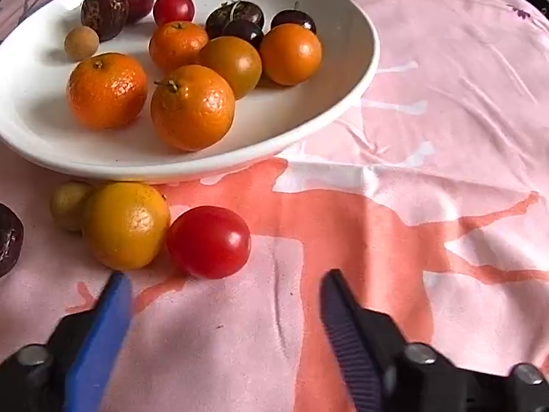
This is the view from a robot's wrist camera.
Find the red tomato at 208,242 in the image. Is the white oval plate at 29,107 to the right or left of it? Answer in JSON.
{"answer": "left"}
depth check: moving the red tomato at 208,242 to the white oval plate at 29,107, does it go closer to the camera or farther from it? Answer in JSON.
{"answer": "farther"}
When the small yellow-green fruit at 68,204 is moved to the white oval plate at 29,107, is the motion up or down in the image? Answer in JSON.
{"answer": "up"}
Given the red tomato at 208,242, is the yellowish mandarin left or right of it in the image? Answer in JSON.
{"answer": "left"}
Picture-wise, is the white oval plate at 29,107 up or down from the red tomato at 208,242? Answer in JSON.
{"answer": "up"}
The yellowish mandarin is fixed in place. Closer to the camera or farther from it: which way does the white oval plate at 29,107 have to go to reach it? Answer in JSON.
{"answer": "closer"}
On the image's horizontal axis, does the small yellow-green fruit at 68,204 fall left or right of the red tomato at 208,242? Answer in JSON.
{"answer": "left"}
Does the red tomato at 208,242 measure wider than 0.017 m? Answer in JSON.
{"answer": true}
